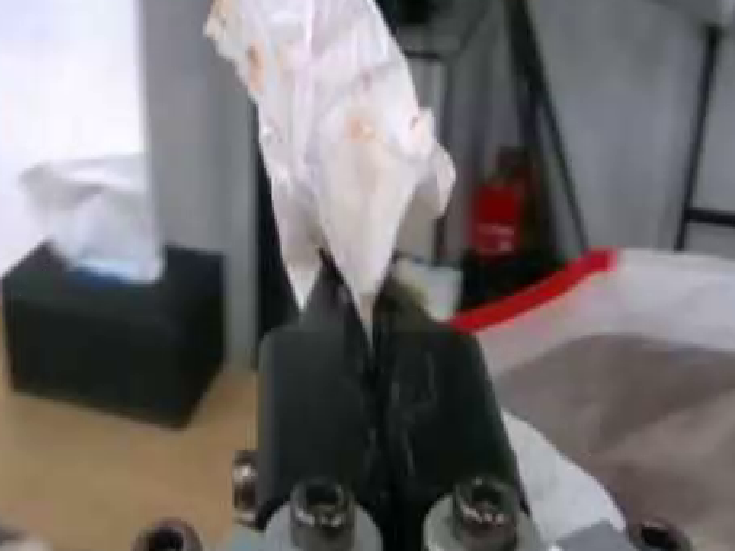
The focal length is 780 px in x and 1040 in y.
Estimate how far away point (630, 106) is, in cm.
289.2
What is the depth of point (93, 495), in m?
0.70
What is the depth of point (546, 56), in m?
2.93
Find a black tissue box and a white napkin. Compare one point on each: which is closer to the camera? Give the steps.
Black tissue box: pixel (136, 351), depth ~ 74.5 cm
White napkin: pixel (349, 146), depth ~ 12.5 cm
Compare the depths: 12.5 < 74.5
Closer to the camera: white napkin
